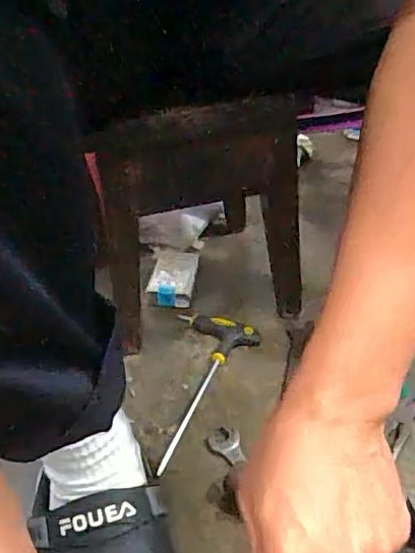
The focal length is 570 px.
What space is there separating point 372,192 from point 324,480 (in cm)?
15.4

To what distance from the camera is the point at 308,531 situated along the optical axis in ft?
0.967

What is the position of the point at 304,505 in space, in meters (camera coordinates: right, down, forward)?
(0.052, 0.122, 0.299)

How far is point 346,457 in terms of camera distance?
1.011 ft

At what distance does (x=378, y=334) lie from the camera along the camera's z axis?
307 millimetres

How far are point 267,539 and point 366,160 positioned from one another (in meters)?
0.211

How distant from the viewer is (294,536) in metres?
0.294

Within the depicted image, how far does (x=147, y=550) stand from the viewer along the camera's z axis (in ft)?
1.246

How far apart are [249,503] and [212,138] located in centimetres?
31.8

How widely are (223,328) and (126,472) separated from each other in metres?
0.264

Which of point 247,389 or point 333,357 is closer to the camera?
point 333,357

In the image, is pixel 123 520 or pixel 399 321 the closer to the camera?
pixel 399 321

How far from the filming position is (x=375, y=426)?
12.51 inches

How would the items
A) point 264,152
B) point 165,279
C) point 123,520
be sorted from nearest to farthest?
1. point 123,520
2. point 264,152
3. point 165,279

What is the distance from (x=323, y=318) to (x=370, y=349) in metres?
0.030

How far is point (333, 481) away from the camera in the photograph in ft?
0.997

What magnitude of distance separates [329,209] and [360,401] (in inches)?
27.79

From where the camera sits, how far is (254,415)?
57.0 centimetres

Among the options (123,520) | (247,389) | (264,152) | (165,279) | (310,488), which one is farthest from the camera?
(165,279)

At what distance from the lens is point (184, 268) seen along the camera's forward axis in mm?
743

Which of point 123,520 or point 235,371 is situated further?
point 235,371

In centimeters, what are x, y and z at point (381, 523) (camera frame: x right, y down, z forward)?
(9.4, 13.3, 30.3)

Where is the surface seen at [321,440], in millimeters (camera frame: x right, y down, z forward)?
(62, 89, 308)
